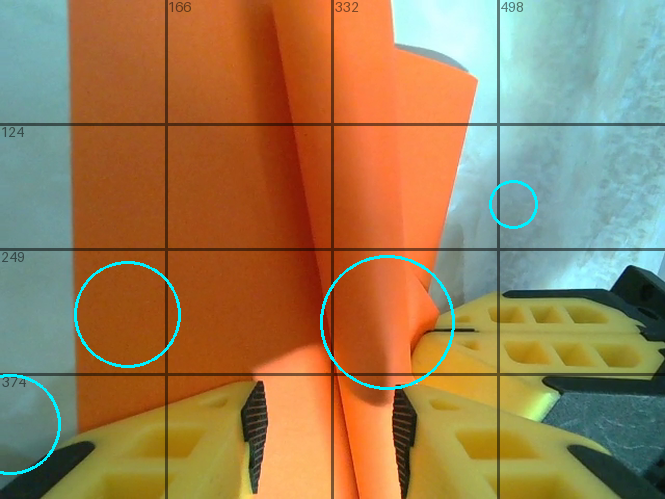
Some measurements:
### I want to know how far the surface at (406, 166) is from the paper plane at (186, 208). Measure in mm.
59 millimetres

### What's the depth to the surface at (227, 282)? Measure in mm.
80 millimetres

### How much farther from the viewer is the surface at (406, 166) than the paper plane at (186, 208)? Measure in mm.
35 millimetres

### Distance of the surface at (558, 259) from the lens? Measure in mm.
213 millimetres

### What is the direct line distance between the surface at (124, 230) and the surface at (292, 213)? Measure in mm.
33 millimetres

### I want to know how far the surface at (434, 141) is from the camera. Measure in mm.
111 millimetres

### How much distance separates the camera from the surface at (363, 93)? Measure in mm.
70 millimetres

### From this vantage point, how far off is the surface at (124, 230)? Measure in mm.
64 millimetres

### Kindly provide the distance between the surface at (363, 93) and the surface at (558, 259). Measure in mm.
187 millimetres

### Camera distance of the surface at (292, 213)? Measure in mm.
85 millimetres

